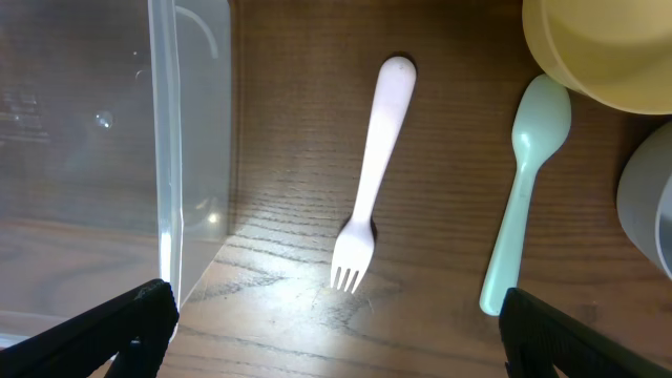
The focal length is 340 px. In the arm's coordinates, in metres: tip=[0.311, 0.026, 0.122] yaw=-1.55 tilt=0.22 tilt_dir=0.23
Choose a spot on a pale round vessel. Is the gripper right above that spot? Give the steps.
Pale round vessel: pixel (649, 210)
Spot straight below the gripper: (343, 196)
Offset right in the image ≈ 0.160 m
Offset up in the image ≈ 0.006 m (measured parallel to the ground, though from here the point appears below the landing spot)
Image right, in the arm's axes = (cos(yaw), sin(yaw)) = (cos(-1.55), sin(-1.55)) = (0.021, -1.000)
Image up, in the arm's axes = (-sin(yaw), cos(yaw)) = (1.000, 0.021)
Move = offset right × image right + offset up × image up = 0.160 × (0.021, -1.000) + 0.006 × (1.000, 0.021) = (0.009, -0.160) m
Goal = tip + move = (0.311, 0.026) + (0.009, -0.160) = (0.320, -0.134) m
Distance to move = √(0.009² + (-0.160)²) = 0.160 m
Lined up (within 0.02 m)? 0.160 ≥ 0.02, so no
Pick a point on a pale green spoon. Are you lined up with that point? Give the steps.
Pale green spoon: pixel (525, 189)
Spot straight below the gripper: (343, 196)
Offset right in the image ≈ 0.114 m
Offset up in the image ≈ 0.008 m
Image right, in the arm's axes = (cos(yaw), sin(yaw)) = (cos(-1.55), sin(-1.55)) = (0.021, -1.000)
Image up, in the arm's axes = (-sin(yaw), cos(yaw)) = (1.000, 0.021)
Move = offset right × image right + offset up × image up = 0.114 × (0.021, -1.000) + 0.008 × (1.000, 0.021) = (0.010, -0.114) m
Goal = tip + move = (0.311, 0.026) + (0.010, -0.114) = (0.321, -0.088) m
Distance to move = √(0.010² + (-0.114)²) = 0.114 m
Lined up (within 0.02 m)? 0.114 ≥ 0.02, so no
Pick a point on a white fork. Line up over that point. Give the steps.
White fork: pixel (366, 180)
Spot straight below the gripper: (343, 196)
Offset right in the image ≈ 0.015 m
Offset up in the image ≈ 0.012 m
Image right, in the arm's axes = (cos(yaw), sin(yaw)) = (cos(-1.55), sin(-1.55)) = (0.021, -1.000)
Image up, in the arm's axes = (-sin(yaw), cos(yaw)) = (1.000, 0.021)
Move = offset right × image right + offset up × image up = 0.015 × (0.021, -1.000) + 0.012 × (1.000, 0.021) = (0.012, -0.015) m
Goal = tip + move = (0.311, 0.026) + (0.012, -0.015) = (0.323, 0.011) m
Distance to move = √(0.012² + (-0.015)²) = 0.019 m
Lined up already (within 0.02 m)? 0.019 < 0.02, so yes
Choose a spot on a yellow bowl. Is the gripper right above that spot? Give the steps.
Yellow bowl: pixel (608, 53)
Spot straight below the gripper: (343, 196)
Offset right in the image ≈ 0.152 m
Offset up in the image ≈ 0.089 m
Image right, in the arm's axes = (cos(yaw), sin(yaw)) = (cos(-1.55), sin(-1.55)) = (0.021, -1.000)
Image up, in the arm's axes = (-sin(yaw), cos(yaw)) = (1.000, 0.021)
Move = offset right × image right + offset up × image up = 0.152 × (0.021, -1.000) + 0.089 × (1.000, 0.021) = (0.092, -0.150) m
Goal = tip + move = (0.311, 0.026) + (0.092, -0.150) = (0.403, -0.124) m
Distance to move = √(0.092² + (-0.150)²) = 0.176 m
Lined up (within 0.02 m)? 0.176 ≥ 0.02, so no
